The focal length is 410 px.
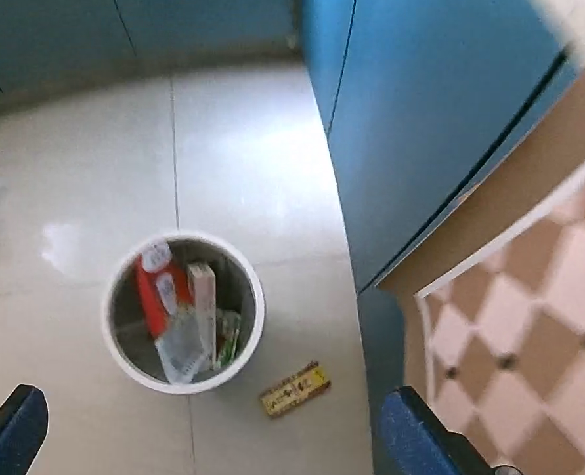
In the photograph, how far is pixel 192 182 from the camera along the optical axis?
0.894 meters

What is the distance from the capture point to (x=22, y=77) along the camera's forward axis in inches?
33.40

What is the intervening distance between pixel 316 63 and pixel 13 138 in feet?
2.751

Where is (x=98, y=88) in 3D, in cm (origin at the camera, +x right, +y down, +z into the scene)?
(-51.7, -42.9, 98.7)

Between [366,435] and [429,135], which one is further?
[366,435]

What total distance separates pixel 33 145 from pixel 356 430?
1.055 meters

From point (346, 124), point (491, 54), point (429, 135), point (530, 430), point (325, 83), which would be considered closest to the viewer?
point (530, 430)

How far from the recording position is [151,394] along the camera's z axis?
729 millimetres

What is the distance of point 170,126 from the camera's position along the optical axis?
3.097 feet

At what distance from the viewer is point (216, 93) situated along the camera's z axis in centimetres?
98.1

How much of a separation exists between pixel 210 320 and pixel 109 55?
2.374 ft

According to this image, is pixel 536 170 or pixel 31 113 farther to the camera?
pixel 31 113

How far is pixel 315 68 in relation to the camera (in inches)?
34.79

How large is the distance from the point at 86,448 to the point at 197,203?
58.5 cm

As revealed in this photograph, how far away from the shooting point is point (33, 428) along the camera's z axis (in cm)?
8.5

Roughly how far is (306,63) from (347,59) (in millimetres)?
407

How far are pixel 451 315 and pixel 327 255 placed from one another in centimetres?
54.2

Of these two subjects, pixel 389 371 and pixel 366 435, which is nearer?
pixel 389 371

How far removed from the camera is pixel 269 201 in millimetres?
884

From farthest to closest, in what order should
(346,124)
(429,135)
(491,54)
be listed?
(346,124) > (429,135) > (491,54)

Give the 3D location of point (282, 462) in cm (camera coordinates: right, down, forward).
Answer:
(-0.4, 43.0, 70.0)

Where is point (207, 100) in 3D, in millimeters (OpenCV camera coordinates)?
(-202, -348, 973)

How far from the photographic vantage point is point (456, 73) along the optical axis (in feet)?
0.956
